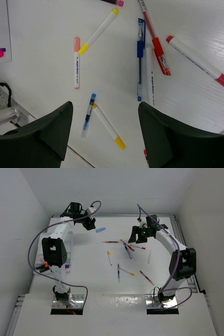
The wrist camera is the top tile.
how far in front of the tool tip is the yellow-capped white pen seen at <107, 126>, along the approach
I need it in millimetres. About 66mm
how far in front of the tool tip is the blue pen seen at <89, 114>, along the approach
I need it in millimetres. About 97mm
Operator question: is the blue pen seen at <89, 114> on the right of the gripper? No
